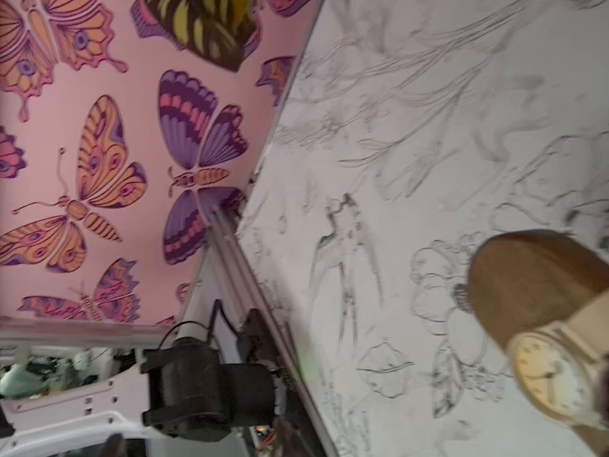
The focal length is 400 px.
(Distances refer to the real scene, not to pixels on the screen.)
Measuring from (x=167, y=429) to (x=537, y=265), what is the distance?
0.336 m

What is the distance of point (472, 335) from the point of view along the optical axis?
30.5 cm

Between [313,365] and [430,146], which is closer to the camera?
[430,146]

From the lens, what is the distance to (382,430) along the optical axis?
35.5cm

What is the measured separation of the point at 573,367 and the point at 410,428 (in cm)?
19.2

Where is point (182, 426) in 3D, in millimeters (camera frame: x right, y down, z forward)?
(-118, 178, 369)

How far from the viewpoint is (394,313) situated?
1.173ft

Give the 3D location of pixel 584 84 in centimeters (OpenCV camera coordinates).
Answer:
(14.9, -7.5, 27.1)

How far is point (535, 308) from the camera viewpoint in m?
0.189

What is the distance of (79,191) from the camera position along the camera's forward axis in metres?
0.554

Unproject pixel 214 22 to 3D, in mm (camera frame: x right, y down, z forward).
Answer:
(-46, -99, 201)

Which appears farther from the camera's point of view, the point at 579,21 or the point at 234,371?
the point at 234,371

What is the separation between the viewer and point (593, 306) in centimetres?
16.8

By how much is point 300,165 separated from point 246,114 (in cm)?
17.5

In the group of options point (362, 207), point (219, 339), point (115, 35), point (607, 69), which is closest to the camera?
point (607, 69)

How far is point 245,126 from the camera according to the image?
625 millimetres

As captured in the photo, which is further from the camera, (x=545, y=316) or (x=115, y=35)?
(x=115, y=35)

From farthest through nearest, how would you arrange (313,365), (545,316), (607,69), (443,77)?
1. (313,365)
2. (443,77)
3. (607,69)
4. (545,316)

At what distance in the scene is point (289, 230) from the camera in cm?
49.6

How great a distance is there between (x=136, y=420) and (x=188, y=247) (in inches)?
14.84

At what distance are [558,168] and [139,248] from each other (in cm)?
58.0

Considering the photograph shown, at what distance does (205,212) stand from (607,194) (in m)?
0.533

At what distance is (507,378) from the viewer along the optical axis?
28.5 cm
